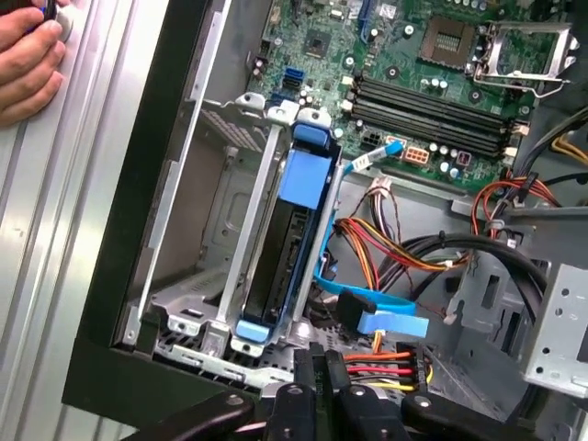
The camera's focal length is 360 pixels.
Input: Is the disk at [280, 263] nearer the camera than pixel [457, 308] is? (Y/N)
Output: Y
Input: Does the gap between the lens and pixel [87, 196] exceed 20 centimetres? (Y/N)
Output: Y
